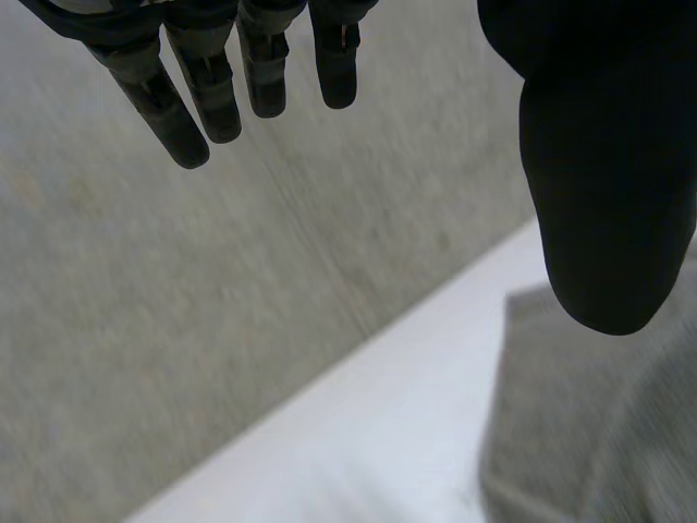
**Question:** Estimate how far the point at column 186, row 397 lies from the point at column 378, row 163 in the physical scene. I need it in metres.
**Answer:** 0.480

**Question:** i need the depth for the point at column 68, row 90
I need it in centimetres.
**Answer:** 55.5

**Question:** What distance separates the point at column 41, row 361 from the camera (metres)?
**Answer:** 0.555

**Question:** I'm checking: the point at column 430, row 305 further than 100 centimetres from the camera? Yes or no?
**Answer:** No.

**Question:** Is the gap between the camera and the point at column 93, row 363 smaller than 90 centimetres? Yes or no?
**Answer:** Yes.

